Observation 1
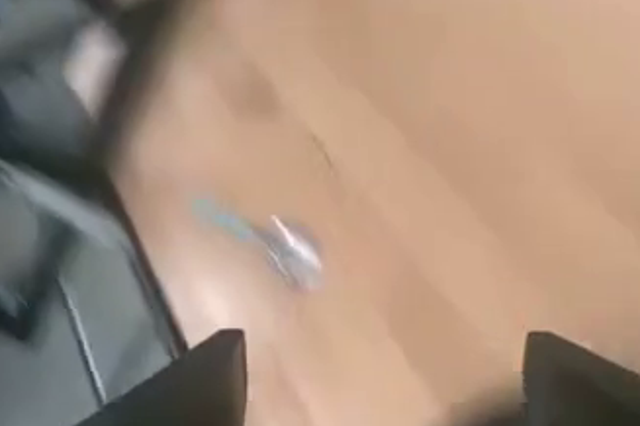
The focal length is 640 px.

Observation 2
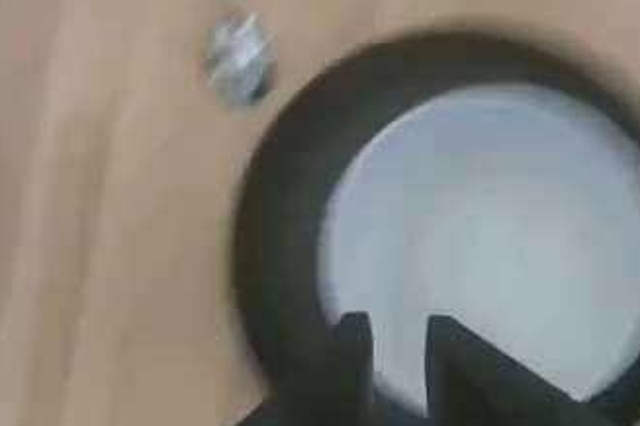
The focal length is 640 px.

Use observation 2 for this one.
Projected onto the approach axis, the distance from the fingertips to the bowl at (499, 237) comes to 9 in.
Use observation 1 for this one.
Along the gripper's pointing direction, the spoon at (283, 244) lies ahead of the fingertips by 13 in.
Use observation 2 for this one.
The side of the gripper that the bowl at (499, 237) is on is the right.
